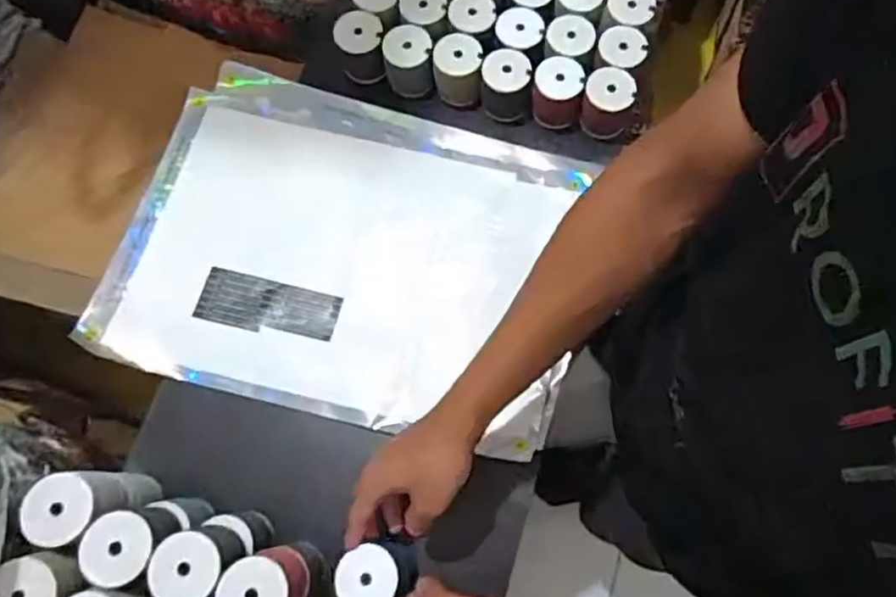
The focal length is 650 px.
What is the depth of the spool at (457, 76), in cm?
75.4
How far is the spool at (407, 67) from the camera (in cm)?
76.2
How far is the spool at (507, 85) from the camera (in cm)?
75.5
